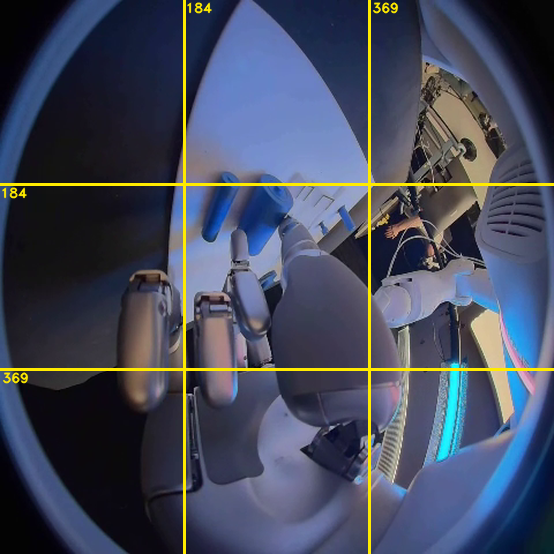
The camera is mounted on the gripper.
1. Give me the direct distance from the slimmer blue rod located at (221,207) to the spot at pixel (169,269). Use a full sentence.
The slimmer blue rod located at (221,207) and the spot at pixel (169,269) are 8.5 cm apart.
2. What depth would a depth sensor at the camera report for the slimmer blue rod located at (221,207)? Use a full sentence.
The camera is separated from the slimmer blue rod located at (221,207) by 10.1 cm.
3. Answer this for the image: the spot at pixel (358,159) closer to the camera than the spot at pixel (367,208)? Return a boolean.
True
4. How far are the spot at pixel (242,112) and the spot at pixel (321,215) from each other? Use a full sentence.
The vector from the spot at pixel (242,112) to the spot at pixel (321,215) has a length of 19.8 cm.
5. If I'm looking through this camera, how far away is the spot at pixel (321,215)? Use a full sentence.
From where the picture was taken, the spot at pixel (321,215) is about 24.1 cm away.
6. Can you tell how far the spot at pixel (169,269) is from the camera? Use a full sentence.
The spot at pixel (169,269) has a depth from the camera of 13.8 cm.
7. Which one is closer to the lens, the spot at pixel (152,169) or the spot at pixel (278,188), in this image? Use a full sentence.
For the spot at pixel (152,169) versus the spot at pixel (278,188), closer to the camera is the spot at pixel (152,169).
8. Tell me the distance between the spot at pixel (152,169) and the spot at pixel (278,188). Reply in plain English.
Straight-line distance, the spot at pixel (152,169) to the spot at pixel (278,188): 9.1 cm.
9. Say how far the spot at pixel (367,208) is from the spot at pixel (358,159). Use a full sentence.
A straight line from the spot at pixel (367,208) to the spot at pixel (358,159) would be 36.6 cm long.
